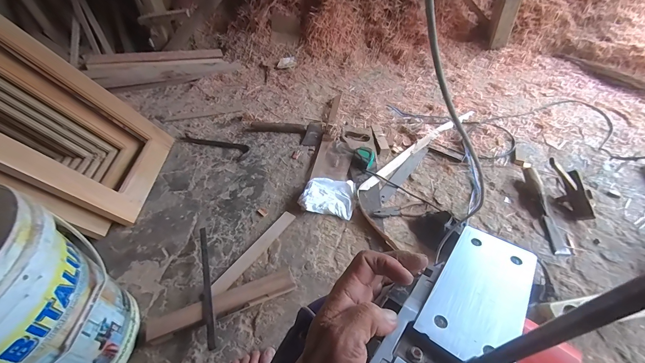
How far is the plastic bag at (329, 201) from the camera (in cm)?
84.2
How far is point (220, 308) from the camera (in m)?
0.62
